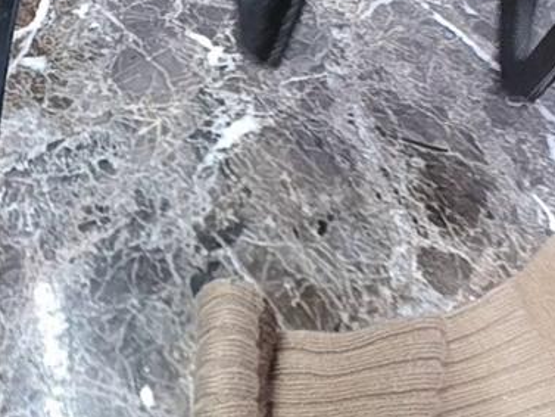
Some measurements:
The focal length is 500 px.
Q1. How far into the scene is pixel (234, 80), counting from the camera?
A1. 182 millimeters.

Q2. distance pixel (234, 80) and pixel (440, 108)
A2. 78 millimeters.

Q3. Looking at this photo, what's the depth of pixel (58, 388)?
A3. 110 millimeters.

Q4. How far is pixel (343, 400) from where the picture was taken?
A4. 113 millimeters.

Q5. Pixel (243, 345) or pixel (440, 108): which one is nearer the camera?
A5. Pixel (243, 345).

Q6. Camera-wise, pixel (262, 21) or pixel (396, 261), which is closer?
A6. Pixel (262, 21).

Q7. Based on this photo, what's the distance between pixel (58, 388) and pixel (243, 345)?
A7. 47 millimeters.

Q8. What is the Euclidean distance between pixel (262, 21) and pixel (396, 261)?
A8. 75 millimeters.

